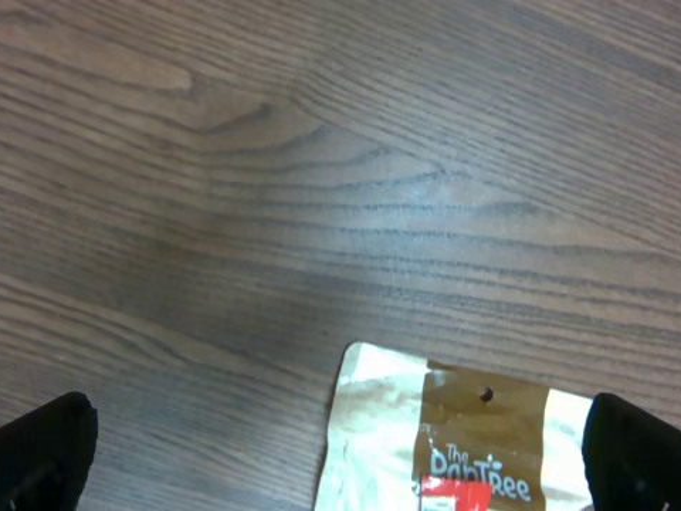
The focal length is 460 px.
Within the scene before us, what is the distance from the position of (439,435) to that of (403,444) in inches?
0.78

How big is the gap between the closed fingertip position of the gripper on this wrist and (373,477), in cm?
17.2

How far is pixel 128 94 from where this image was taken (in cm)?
22.6

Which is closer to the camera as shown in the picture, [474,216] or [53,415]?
[53,415]

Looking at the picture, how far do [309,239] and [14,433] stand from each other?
0.570 feet

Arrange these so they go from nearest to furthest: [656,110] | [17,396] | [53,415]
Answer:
[53,415]
[17,396]
[656,110]

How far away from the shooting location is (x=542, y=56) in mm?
243

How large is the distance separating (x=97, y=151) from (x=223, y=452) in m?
0.167

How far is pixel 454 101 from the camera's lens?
0.788 ft

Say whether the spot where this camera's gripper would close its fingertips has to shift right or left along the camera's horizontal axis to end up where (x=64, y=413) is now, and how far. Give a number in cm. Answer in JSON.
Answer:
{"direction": "left", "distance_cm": 4.9}

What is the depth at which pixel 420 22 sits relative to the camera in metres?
0.236

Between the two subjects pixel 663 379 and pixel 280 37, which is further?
pixel 663 379

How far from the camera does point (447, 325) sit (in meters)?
0.247

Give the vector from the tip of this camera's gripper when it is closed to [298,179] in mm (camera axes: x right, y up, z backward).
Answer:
(-19, 73, -140)

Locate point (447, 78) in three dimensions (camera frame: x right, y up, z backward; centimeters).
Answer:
(5.5, 9.2, -23.9)

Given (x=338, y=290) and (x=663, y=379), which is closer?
(x=338, y=290)

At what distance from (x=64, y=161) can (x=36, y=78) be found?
1.64 inches

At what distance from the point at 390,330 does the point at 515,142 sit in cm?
11.9

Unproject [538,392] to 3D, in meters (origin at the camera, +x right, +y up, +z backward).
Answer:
(0.109, -0.075, -0.253)

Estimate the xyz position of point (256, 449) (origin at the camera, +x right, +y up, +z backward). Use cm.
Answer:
(-4.5, -10.3, -24.2)

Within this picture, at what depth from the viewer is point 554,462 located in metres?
0.249

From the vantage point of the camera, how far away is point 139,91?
0.226 meters

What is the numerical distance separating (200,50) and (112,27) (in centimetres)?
4.4

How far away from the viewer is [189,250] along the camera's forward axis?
233 millimetres

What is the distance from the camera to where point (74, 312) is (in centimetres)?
23.0

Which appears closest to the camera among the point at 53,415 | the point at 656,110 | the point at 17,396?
the point at 53,415

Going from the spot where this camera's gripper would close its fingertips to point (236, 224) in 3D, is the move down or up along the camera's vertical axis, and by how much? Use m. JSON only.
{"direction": "up", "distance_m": 0.050}
